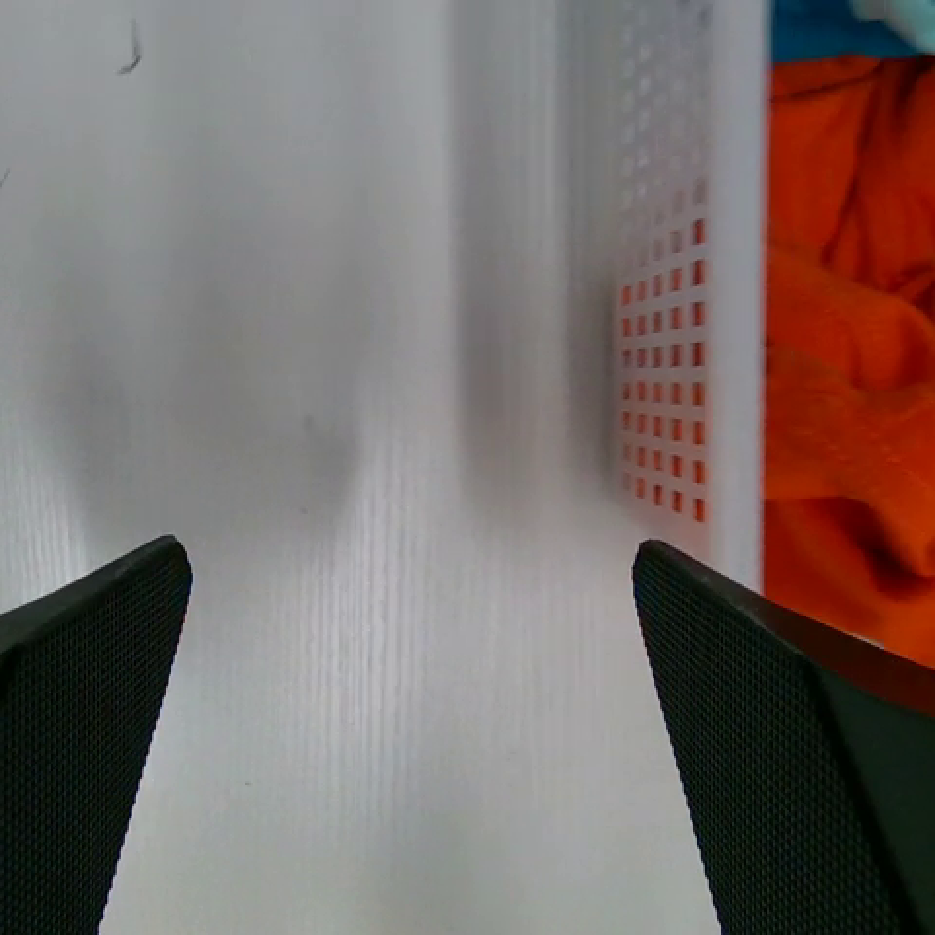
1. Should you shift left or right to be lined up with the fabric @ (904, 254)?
right
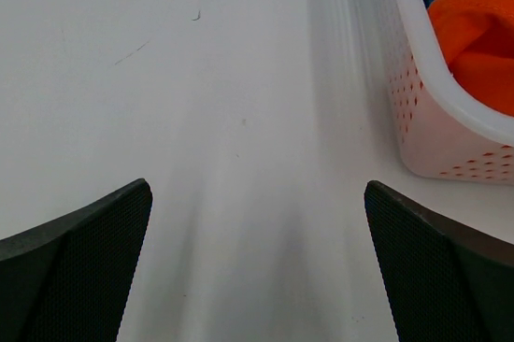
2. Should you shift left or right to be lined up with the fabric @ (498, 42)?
right
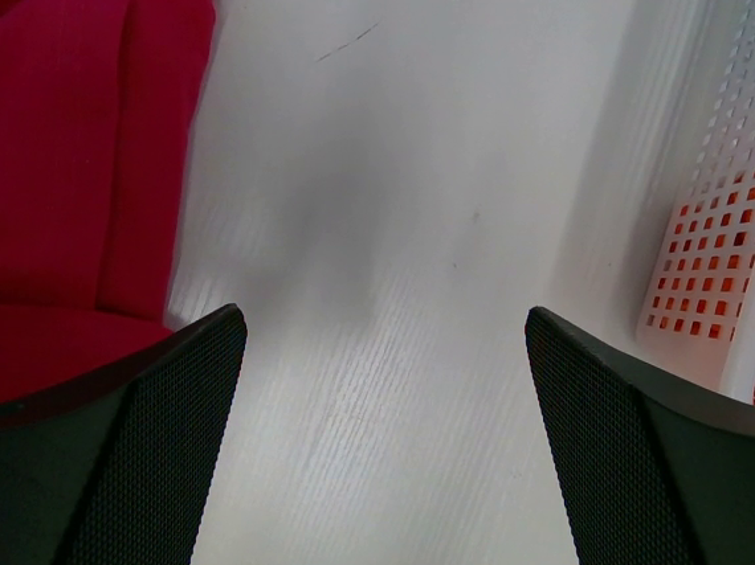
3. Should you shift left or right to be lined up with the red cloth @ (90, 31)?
left
